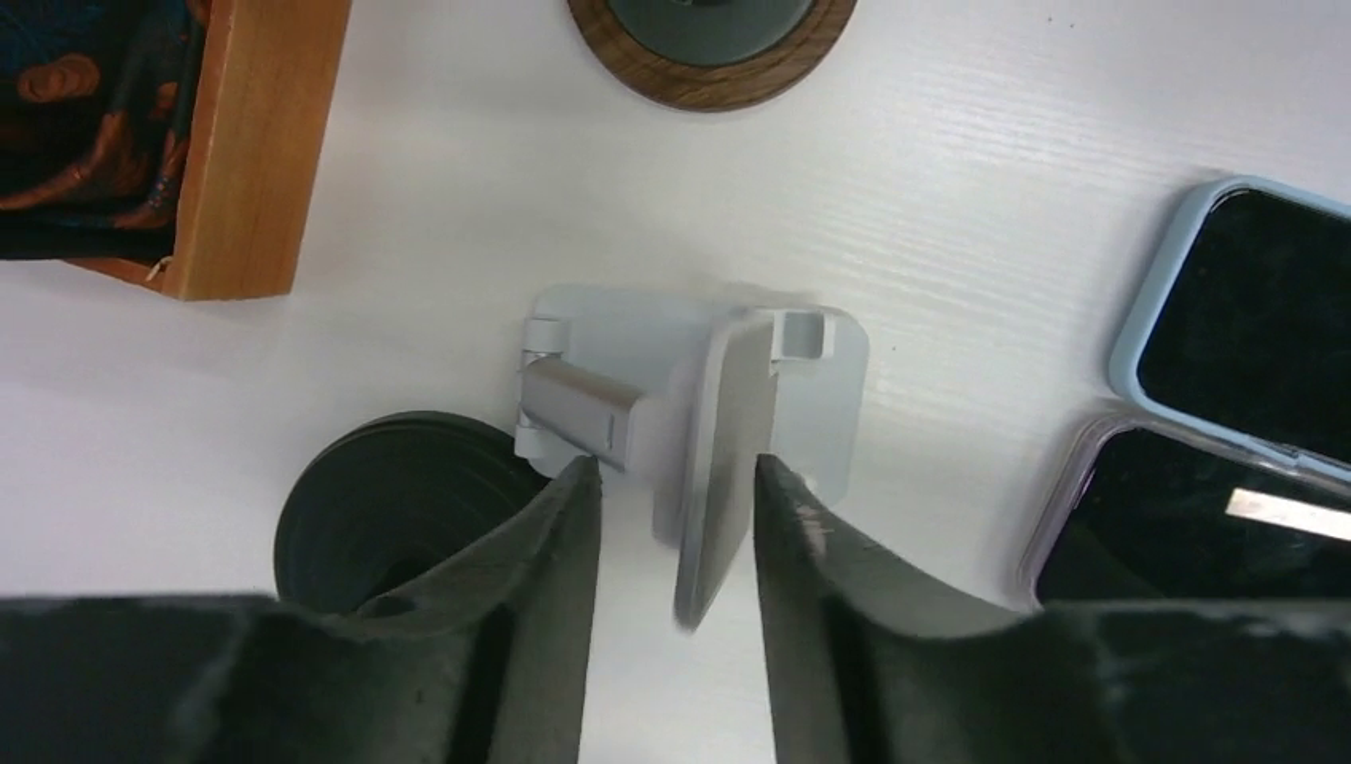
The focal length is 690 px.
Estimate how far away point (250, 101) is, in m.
0.193
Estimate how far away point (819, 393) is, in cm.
23.2
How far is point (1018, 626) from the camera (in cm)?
3.8
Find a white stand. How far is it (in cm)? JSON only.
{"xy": [631, 389], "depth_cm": 17.6}
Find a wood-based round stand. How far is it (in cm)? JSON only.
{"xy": [701, 88], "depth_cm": 21.3}
